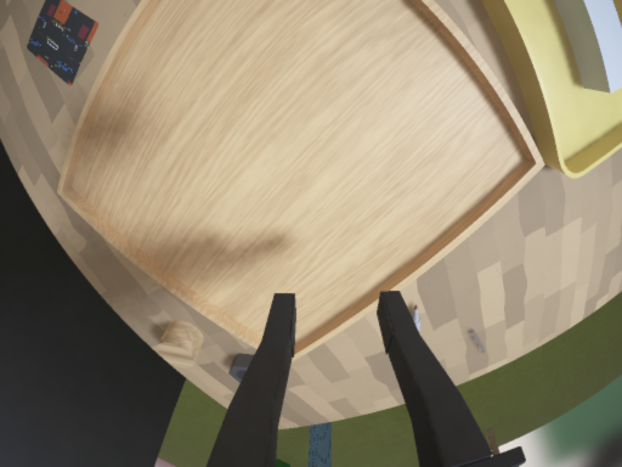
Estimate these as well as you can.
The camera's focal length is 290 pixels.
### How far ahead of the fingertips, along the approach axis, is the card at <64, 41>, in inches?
roughly 3.6 inches

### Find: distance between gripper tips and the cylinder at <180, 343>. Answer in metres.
roughly 0.181 metres

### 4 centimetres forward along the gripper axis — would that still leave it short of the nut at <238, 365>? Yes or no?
yes

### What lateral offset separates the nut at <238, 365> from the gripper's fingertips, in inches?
left: 3.2 inches

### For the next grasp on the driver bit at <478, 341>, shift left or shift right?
right

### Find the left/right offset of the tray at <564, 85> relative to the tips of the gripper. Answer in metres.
right: 0.169 metres

